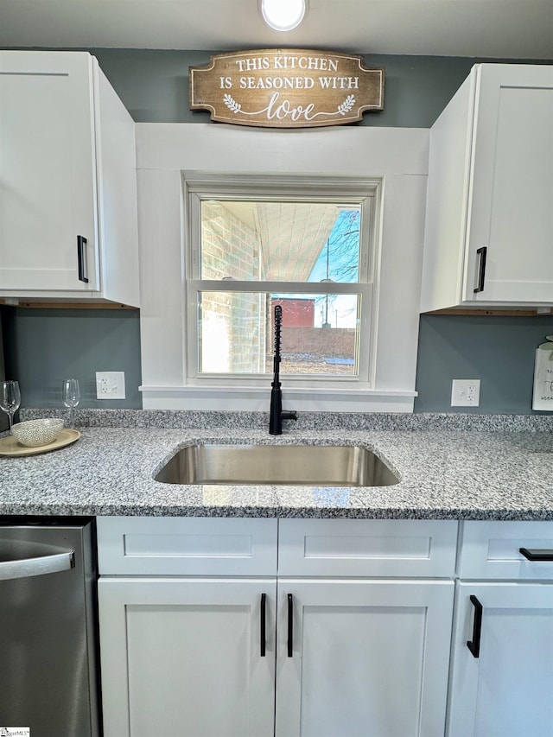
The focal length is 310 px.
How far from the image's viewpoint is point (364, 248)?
54.3 inches

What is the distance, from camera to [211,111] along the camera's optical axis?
124 cm

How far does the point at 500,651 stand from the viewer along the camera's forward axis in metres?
0.81

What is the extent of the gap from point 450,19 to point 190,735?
7.93ft

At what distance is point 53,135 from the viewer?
100 cm

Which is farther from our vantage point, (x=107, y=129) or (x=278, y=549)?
(x=107, y=129)

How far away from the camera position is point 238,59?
120 centimetres

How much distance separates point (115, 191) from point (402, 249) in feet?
3.73

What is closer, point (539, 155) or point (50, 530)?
point (50, 530)

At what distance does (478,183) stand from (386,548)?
45.9 inches

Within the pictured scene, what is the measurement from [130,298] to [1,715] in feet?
4.13

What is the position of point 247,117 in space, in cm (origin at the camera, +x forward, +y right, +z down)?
(123, -11, -100)

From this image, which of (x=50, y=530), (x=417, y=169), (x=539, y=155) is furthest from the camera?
(x=417, y=169)

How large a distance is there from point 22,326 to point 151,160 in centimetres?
90

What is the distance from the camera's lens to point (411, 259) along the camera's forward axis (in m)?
1.31

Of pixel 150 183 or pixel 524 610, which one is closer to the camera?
pixel 524 610

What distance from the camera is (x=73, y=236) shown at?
1036 millimetres

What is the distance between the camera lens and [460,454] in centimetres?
110

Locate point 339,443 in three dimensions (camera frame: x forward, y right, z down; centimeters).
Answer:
(127, 26, 31)

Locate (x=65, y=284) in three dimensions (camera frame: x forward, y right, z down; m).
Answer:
(1.05, -0.72, -0.28)

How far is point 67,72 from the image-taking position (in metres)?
0.98

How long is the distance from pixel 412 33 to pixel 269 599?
1964 mm

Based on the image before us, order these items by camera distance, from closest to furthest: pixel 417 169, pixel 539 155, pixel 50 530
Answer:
pixel 50 530 → pixel 539 155 → pixel 417 169
